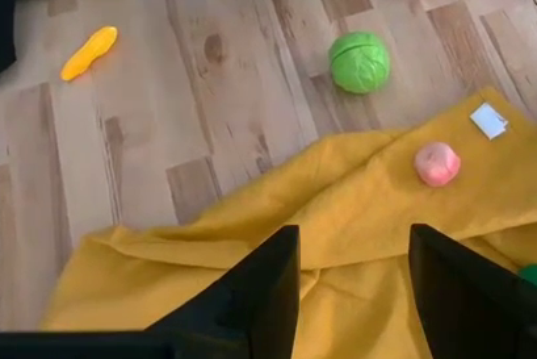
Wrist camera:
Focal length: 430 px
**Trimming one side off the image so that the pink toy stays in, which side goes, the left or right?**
left

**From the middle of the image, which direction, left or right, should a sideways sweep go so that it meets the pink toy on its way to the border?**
right

